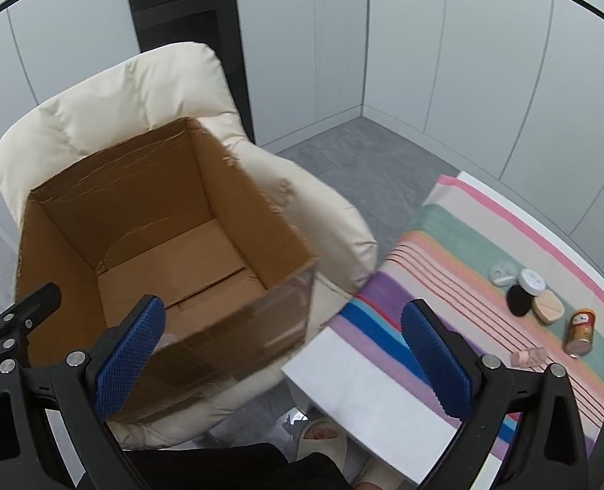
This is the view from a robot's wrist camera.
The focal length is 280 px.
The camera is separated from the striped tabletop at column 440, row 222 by 450 millimetres.
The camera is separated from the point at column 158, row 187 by 398 millimetres.
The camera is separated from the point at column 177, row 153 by 376 millimetres.
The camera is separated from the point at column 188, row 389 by 261 millimetres.
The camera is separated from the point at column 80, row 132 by 369 millimetres.
